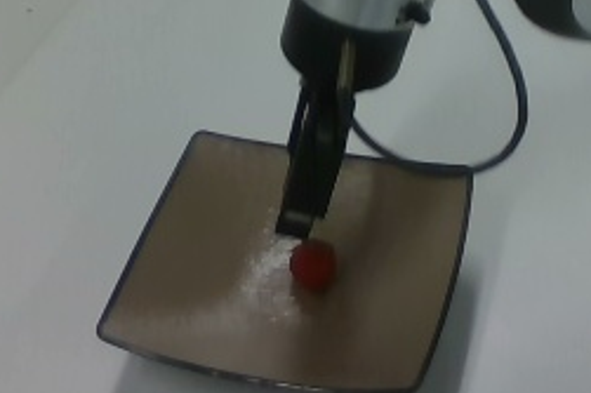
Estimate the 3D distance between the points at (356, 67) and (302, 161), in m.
0.063
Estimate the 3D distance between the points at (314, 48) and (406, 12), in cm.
6.0
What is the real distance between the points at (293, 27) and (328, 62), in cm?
3.0
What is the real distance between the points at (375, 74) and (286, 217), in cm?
11.3
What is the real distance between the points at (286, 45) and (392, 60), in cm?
6.3
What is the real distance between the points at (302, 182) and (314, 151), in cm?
2.3
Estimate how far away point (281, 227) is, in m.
0.891
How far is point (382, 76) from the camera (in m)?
0.833
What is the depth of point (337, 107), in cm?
83.9
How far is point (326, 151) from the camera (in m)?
0.822
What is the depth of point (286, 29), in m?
0.841
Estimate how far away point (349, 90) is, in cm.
83.2
